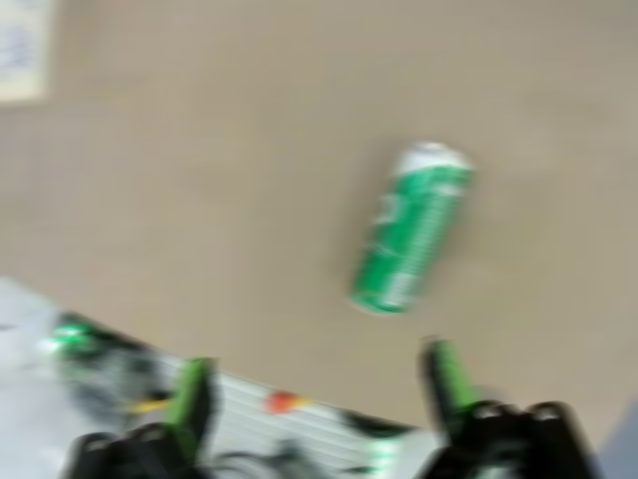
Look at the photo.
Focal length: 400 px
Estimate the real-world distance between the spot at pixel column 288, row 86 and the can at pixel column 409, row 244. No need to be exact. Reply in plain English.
The estimated distance from the can at pixel column 409, row 244 to the spot at pixel column 288, row 86 is 18 cm.
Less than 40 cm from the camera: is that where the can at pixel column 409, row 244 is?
yes
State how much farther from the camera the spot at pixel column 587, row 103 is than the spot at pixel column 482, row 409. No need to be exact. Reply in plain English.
The depth offset of the spot at pixel column 587, row 103 relative to the spot at pixel column 482, row 409 is 16 cm.
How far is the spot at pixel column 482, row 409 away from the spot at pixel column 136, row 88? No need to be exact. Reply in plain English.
The estimated distance from the spot at pixel column 136, row 88 to the spot at pixel column 482, row 409 is 44 cm.
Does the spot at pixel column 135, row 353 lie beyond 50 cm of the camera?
yes
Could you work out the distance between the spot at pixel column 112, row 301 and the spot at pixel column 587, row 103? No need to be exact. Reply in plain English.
The distance from the spot at pixel column 112, row 301 to the spot at pixel column 587, row 103 is 59 cm.
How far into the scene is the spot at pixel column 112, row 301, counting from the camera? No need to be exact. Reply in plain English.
The spot at pixel column 112, row 301 sits 49 cm from the camera.
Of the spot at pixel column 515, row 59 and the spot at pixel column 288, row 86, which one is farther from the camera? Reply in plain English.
Given the spot at pixel column 288, row 86 and the spot at pixel column 515, row 59, the farther one from the lens is the spot at pixel column 288, row 86.
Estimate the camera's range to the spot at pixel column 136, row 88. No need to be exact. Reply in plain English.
From where the picture was taken, the spot at pixel column 136, row 88 is about 39 cm away.
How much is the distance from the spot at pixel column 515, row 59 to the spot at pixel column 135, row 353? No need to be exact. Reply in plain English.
The straight-line distance between the spot at pixel column 515, row 59 and the spot at pixel column 135, row 353 is 75 cm.
